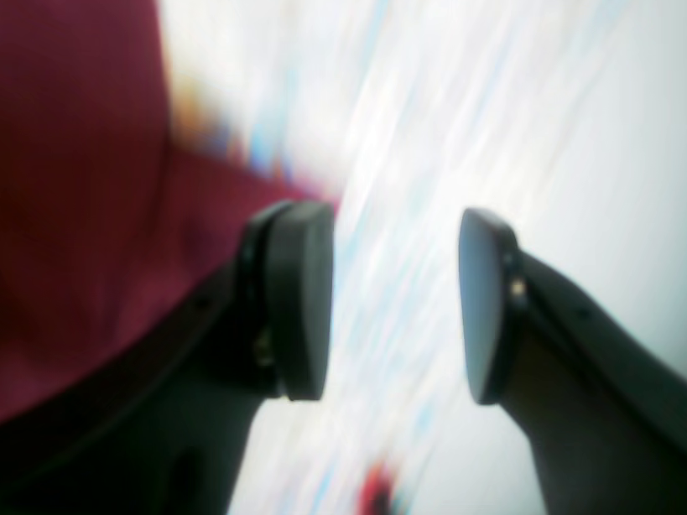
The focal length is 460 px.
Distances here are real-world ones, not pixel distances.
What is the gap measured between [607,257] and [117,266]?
355 millimetres

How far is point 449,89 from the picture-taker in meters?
0.25

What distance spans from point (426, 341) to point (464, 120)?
0.14 m

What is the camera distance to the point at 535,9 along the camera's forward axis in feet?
0.86

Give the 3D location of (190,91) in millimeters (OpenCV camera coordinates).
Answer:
(-63, -69, 201)

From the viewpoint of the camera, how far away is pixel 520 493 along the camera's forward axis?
1.283 ft

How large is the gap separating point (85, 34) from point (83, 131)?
0.04 m

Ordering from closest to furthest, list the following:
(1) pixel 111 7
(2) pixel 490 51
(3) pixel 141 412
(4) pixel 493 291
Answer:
(3) pixel 141 412 → (4) pixel 493 291 → (1) pixel 111 7 → (2) pixel 490 51

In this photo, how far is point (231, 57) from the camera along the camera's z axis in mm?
203

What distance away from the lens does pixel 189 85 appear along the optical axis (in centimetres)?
20.0

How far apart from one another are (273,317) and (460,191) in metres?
0.21

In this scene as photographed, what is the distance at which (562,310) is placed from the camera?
0.07 m

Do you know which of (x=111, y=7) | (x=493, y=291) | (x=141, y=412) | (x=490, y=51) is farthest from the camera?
(x=490, y=51)

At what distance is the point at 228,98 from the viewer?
0.21 meters

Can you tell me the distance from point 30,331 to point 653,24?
0.42 metres

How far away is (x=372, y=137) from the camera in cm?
24.3

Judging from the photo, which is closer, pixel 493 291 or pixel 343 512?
pixel 493 291

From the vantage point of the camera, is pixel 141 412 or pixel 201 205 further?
pixel 201 205

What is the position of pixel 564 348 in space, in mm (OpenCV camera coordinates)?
(35, 14, 68)

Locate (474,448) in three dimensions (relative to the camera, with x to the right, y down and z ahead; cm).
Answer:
(10.2, 14.9, 34.6)

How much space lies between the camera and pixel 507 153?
0.29 metres

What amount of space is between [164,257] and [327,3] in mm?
136

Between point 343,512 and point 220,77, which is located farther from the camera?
point 343,512
